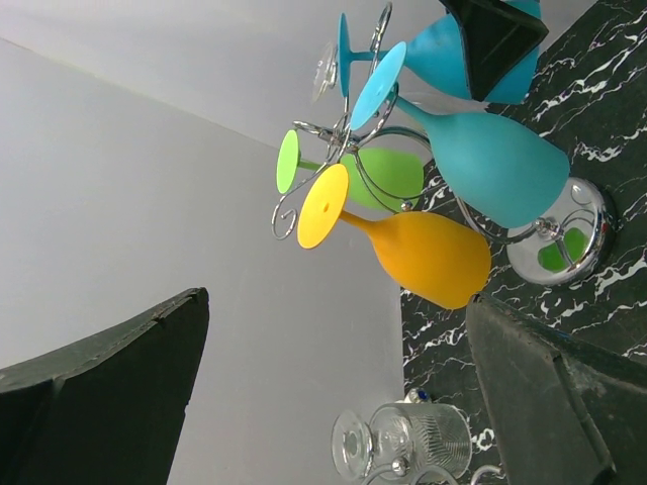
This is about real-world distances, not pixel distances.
- the spot at pixel [316, 193]–the spot at pixel [395, 412] distance: 210 mm
- the spot at pixel [114, 354] camera depth: 91 mm
- camera depth of the spot at pixel [434, 426]: 382 mm
